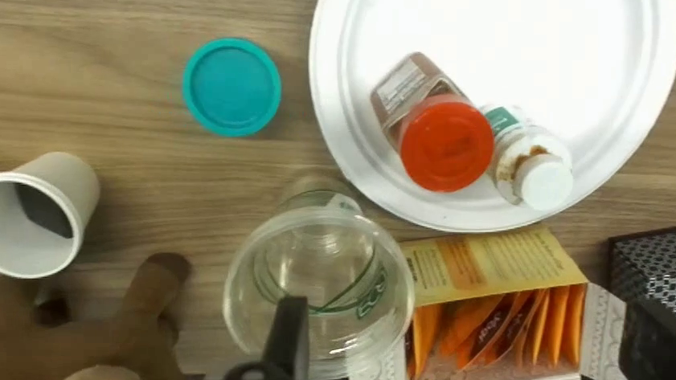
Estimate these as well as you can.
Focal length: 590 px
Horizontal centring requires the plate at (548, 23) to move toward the left.
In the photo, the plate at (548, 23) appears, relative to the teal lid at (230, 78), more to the right.
